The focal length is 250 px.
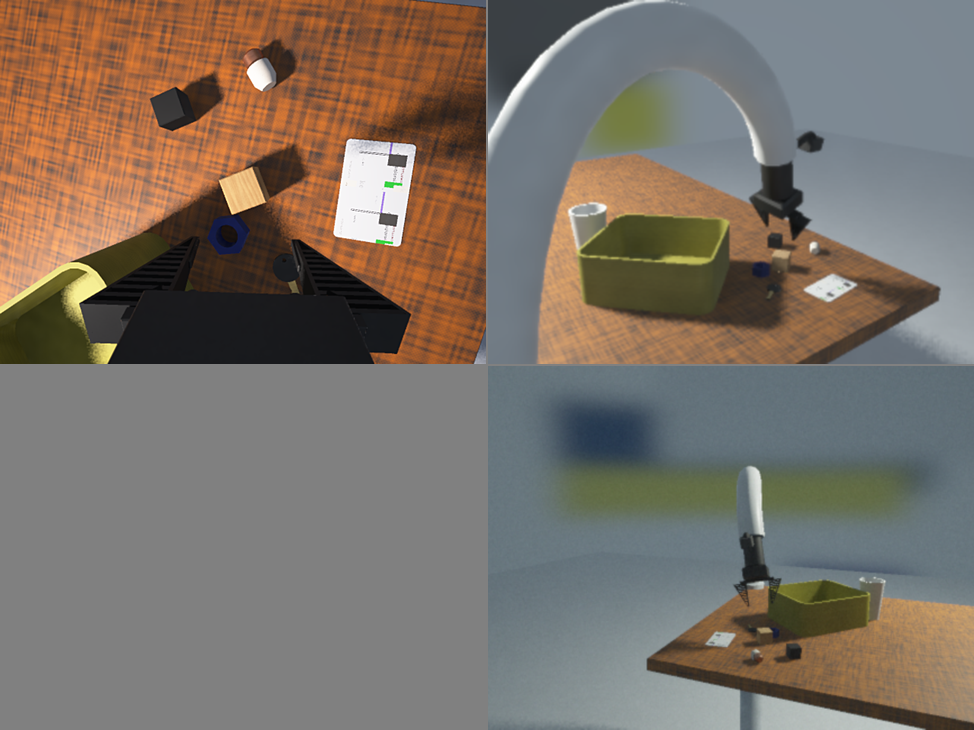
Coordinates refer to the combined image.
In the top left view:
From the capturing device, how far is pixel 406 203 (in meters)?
0.211

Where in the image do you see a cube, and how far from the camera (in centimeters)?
[172, 109], 22.2 centimeters

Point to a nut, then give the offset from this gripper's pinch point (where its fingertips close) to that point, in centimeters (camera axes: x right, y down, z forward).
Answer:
(221, 241), offset (-2.1, 2.0, 8.3)

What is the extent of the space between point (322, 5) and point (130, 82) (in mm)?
194

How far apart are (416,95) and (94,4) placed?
0.323m

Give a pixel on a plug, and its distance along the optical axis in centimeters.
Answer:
(259,70), 21.1 centimeters

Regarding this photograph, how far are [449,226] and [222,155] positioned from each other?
20.0 centimetres

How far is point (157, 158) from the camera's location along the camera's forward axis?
255 mm

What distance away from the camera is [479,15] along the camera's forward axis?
0.197m

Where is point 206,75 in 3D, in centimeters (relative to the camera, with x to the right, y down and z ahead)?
(-3.5, -10.2, 24.2)

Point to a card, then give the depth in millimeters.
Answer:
(375, 191), 216 millimeters

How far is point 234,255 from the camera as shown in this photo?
0.243 meters

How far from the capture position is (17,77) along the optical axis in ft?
0.938

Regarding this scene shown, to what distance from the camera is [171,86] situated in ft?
0.819

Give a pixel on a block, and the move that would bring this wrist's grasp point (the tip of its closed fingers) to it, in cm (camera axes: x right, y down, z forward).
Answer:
[244, 190], offset (0.0, -2.9, 5.5)

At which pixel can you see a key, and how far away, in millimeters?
(287,270), 230 millimeters

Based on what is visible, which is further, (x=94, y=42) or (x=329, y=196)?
(x=94, y=42)

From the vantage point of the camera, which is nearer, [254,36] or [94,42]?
[254,36]

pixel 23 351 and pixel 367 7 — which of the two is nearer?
pixel 367 7

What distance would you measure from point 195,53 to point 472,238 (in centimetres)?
28.8

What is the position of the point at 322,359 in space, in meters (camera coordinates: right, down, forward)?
(0.019, 0.042, 0.059)

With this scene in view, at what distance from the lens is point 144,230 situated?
26.1 cm

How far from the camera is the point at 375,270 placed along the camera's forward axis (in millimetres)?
219
